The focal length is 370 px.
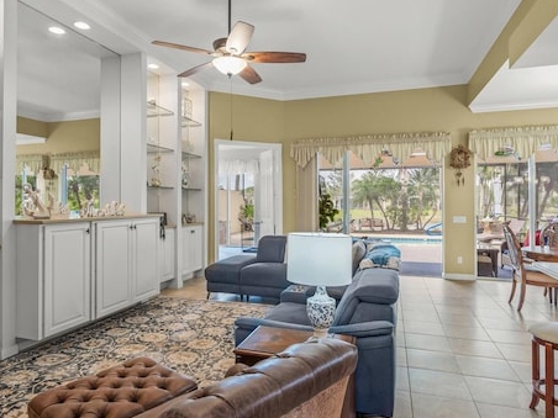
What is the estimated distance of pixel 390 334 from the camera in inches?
83.3

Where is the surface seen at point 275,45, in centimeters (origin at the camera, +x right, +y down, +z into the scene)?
(-4, -222, 497)

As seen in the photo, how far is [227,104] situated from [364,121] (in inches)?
98.6

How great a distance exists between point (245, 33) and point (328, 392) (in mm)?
2948

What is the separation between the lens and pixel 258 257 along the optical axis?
5.27m

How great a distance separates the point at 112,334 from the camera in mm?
3704

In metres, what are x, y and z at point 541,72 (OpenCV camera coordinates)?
(2.99, -1.57, 4.25)

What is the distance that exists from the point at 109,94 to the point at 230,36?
242 cm

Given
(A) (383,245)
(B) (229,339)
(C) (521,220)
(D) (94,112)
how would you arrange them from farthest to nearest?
1. (C) (521,220)
2. (D) (94,112)
3. (A) (383,245)
4. (B) (229,339)

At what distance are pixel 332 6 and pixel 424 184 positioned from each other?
3969 mm

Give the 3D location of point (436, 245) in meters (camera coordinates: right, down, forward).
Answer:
(3.08, 0.71, 7.38)

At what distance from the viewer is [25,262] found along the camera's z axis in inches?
127

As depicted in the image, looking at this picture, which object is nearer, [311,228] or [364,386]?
[364,386]

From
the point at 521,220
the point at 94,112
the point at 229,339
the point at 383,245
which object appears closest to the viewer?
the point at 229,339

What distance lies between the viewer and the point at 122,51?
4687 millimetres

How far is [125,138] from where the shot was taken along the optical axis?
15.7 feet

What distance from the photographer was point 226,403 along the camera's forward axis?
843 millimetres

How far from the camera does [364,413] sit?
2.15 metres

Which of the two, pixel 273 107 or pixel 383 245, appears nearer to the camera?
pixel 383 245

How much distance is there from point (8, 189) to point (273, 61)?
2.66 m

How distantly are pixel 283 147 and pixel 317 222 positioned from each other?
1600 millimetres

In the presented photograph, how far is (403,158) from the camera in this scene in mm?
6488
